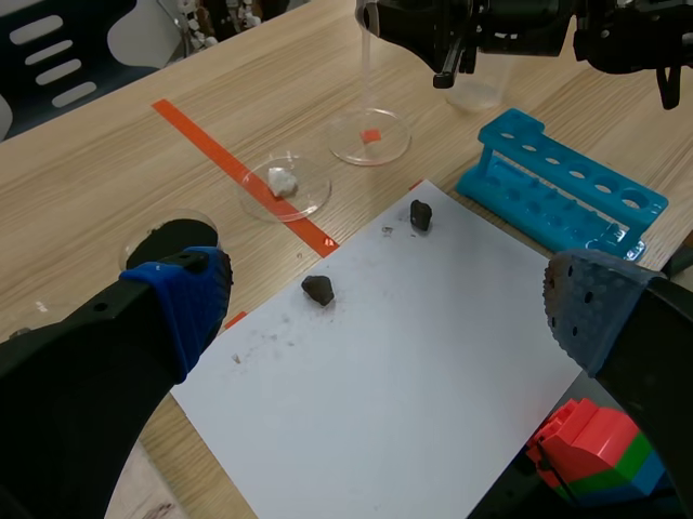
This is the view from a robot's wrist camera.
> From the camera, how far is the spot at pixel x=16, y=101? A rough figure will do.
About 95 cm.
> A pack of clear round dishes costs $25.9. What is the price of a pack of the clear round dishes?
A pack of the clear round dishes costs $25.9.
> Which sits in front relative to the camera, the spot at pixel x=295, y=255 or the spot at pixel x=101, y=473?
The spot at pixel x=101, y=473.
> How far does the camera sit from the spot at pixel x=311, y=455? A rough figure will do.
About 29 cm.
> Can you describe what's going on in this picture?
Black robotic arms or grippers reach over a wooden table where two small dark lumps rest on a sheet of paper. Round clear dishes, strips of tape and a rack with holes are nearby. Part of a chair shows in the top left corner, and some toy-like bricks are at the lower right.
> Find the distance between the white sheet located at x=413, y=357 and the camera. A rough figure will do.
About 32 cm.
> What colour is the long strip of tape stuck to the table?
Orange-red.
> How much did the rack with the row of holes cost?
Can't tell from the photo.
